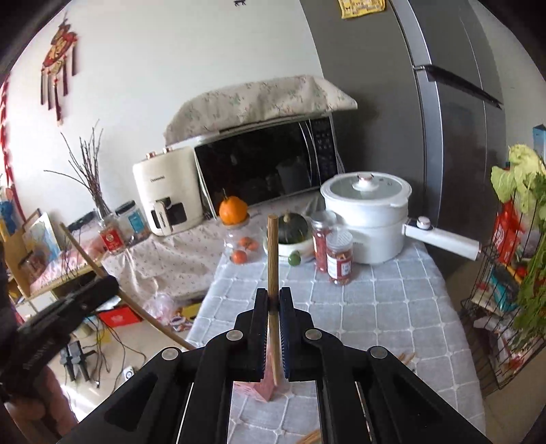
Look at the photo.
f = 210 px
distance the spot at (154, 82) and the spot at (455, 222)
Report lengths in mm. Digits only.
1360
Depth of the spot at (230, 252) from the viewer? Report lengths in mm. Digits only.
631
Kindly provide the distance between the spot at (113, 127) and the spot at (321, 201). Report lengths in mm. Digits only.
1031
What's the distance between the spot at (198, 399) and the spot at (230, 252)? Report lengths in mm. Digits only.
595
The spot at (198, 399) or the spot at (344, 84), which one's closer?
spot at (198, 399)
